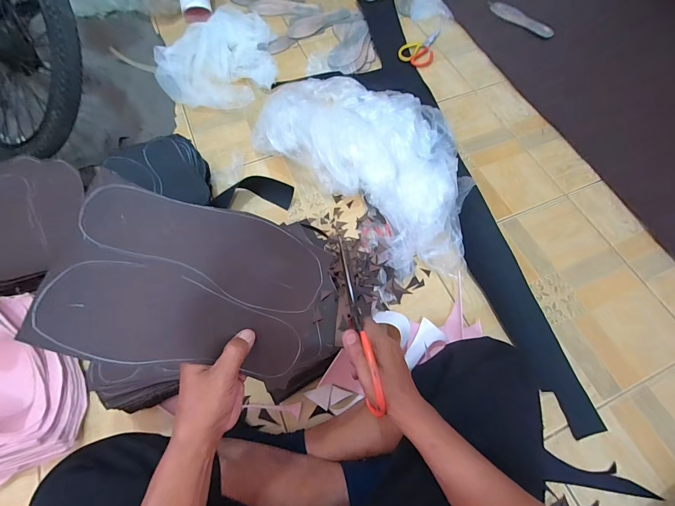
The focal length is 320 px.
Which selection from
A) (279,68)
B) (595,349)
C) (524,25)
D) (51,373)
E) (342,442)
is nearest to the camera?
(342,442)

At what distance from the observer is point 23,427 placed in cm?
50.8

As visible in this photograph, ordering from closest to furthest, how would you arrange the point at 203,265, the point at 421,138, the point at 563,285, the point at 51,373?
the point at 203,265, the point at 51,373, the point at 563,285, the point at 421,138

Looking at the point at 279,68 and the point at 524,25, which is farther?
the point at 524,25

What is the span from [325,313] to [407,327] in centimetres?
16.0

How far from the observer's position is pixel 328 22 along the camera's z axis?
3.499 ft

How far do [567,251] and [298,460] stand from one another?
691 mm

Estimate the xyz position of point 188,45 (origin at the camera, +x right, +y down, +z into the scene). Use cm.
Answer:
(-43.1, -60.0, 92.0)

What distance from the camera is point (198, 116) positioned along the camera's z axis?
2.916ft

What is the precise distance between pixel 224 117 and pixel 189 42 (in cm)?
25.2

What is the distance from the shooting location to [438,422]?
1.205ft

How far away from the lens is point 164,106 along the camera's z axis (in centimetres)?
88.5

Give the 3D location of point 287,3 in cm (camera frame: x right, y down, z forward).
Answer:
(-17.2, -86.7, 110.6)

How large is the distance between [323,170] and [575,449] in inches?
28.40

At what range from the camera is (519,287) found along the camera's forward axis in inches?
25.99

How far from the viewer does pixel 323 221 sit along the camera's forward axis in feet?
2.432

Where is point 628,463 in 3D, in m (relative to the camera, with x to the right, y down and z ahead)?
(0.489, 0.354, 0.536)

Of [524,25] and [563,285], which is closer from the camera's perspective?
[563,285]

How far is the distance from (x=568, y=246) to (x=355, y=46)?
2.715 ft

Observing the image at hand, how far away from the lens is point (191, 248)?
13.72 inches

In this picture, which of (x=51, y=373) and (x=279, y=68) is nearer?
(x=51, y=373)

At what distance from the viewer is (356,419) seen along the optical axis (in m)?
0.493

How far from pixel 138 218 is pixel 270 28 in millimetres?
954
